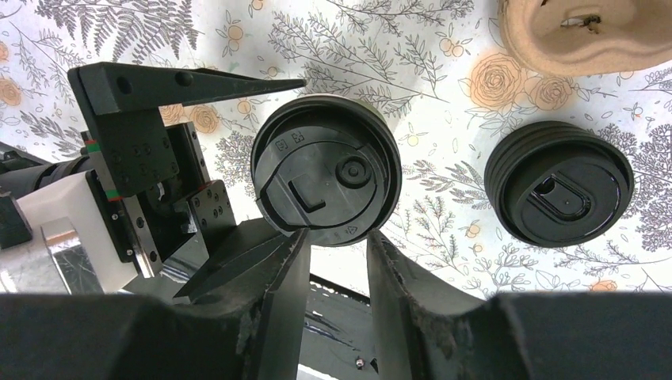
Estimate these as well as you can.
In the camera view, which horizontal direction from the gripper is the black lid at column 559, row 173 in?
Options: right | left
right
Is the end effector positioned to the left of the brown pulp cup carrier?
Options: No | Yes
Yes
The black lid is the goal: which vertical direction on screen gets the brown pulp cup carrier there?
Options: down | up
down
